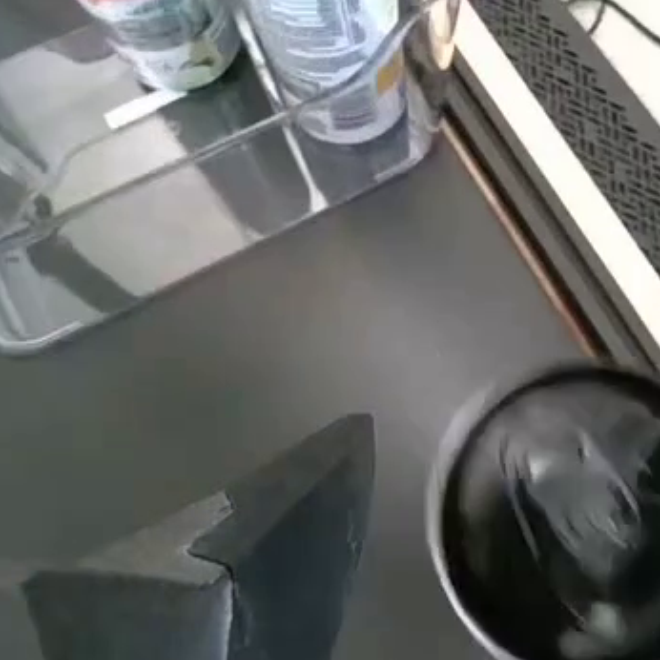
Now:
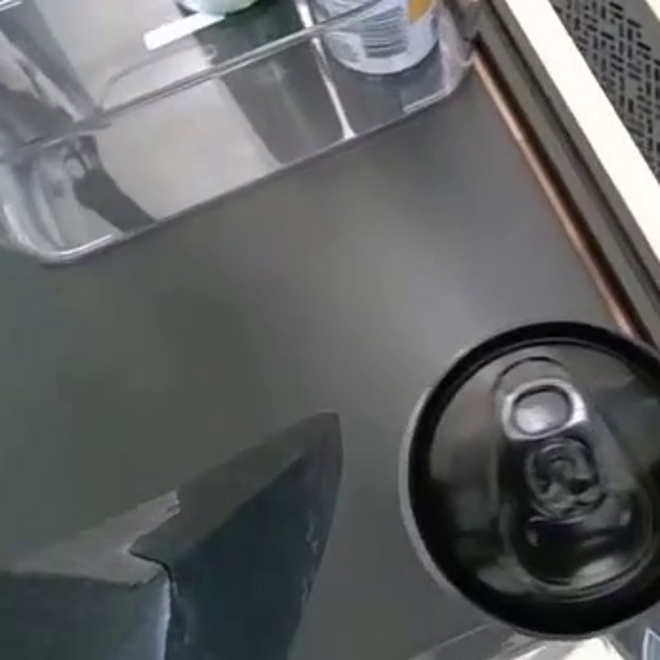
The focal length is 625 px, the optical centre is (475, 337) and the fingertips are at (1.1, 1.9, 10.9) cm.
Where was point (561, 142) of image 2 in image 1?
[530, 197]
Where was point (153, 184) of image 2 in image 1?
[131, 263]
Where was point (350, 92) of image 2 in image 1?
[319, 162]
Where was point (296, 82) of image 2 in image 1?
[266, 157]
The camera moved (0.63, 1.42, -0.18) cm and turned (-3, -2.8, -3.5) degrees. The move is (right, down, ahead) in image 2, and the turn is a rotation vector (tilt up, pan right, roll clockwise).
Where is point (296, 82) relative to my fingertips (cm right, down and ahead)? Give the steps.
In image 1: (266, 157)
Lens distortion: small
Corrected for the turn = (266, 157) rotated by (3, 2.8, 3.5) degrees = (309, 112)
Shift in y = 112 - 82 = 30 px
Pixels from centre = 112 - 337 = -225 px
Depth = (focal length * move down - pixels from centre * move ahead) / shift = (625 * 1.42 - (-225) * (-0.18)) / 30 = (887.5 - 40.5) / 30 = 847 / 30 = 28.2 cm
Right of the camera = (x - centre x) * depth / focal length = (296 - 475) * 28.2 / 625 = -8.1 cm
Down from the camera = (y - centre y) * depth / focal length = (82 - 337) * 28.2 / 625 = -11.5 cm
From the fingertips = (right, down, depth) - fingertips = (-8.1, -11.5, 28.2) - (1.1, 1.9, 10.9) = (-9.2, -13.4, 17.3) cm
If I closed now, would that point be between the fingertips? no
